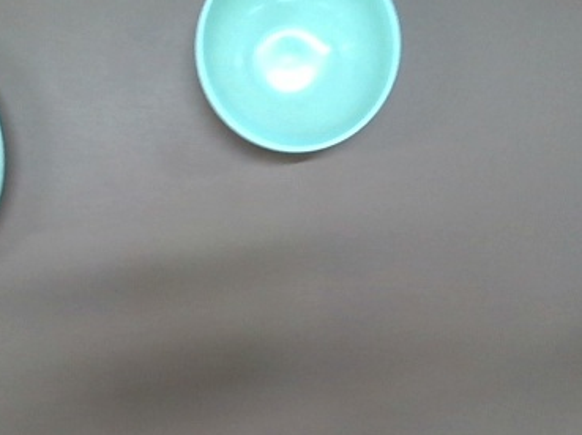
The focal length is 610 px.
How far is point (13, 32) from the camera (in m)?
0.442
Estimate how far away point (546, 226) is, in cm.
48.8
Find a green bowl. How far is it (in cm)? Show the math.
Location: (298, 40)
Edge pixels: (196, 46), (399, 46)
Span in pixels = 399 - 196 = 203 px
Real span ≈ 13.6 cm
Distance from the camera = focal length · real span / span in pixels = 610 · 13.6 / 203 = 40.9 cm
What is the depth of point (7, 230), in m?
0.466
